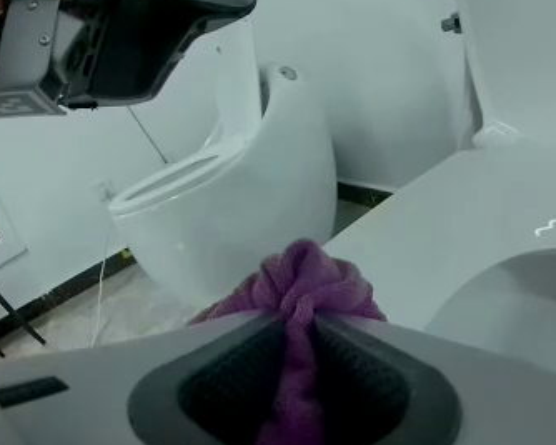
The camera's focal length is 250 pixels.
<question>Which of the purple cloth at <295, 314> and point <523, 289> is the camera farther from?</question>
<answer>Point <523, 289>.</answer>
